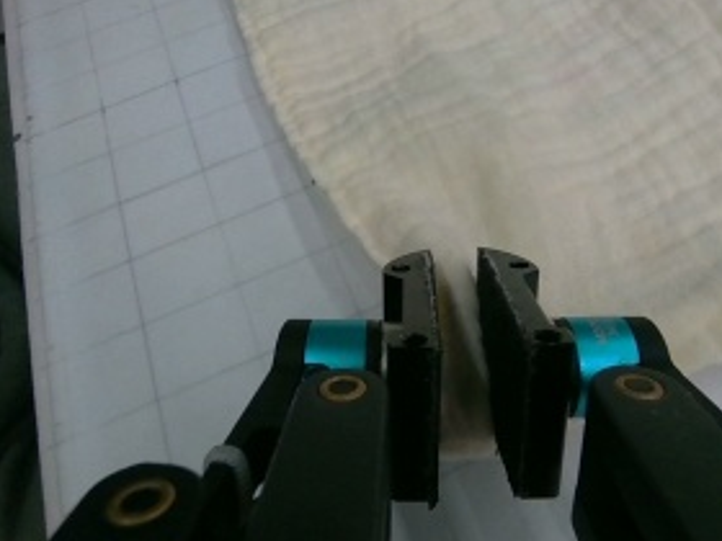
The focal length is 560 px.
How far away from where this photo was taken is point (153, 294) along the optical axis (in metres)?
0.137

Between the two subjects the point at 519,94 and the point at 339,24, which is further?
the point at 339,24

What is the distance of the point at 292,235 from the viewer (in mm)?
138

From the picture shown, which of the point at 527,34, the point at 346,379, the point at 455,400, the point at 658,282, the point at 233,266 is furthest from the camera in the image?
the point at 527,34

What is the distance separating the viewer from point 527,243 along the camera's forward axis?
12.6cm

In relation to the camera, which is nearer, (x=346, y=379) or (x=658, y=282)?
(x=346, y=379)

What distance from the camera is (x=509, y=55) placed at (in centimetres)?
15.6

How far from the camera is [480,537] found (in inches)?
3.86

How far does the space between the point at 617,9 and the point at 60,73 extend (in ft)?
0.569

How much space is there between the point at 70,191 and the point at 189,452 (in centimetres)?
8.5

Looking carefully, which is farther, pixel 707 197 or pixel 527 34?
pixel 527 34

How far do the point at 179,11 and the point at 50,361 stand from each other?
4.87 inches

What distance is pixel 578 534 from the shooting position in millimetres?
70

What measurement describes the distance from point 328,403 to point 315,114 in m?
0.109

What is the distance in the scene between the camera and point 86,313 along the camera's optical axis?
0.453ft

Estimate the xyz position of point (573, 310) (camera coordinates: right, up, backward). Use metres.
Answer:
(0.045, -0.008, -0.116)

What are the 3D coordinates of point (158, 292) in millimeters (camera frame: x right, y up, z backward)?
(-48, -5, -137)

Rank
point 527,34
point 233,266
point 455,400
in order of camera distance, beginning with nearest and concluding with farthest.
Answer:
1. point 455,400
2. point 233,266
3. point 527,34

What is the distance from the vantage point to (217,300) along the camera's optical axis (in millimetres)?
133

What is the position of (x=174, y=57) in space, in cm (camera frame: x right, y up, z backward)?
(-5.8, 6.7, -18.0)

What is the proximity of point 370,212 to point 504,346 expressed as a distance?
0.203 ft

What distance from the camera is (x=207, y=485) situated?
58mm

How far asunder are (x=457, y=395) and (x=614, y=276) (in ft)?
0.164
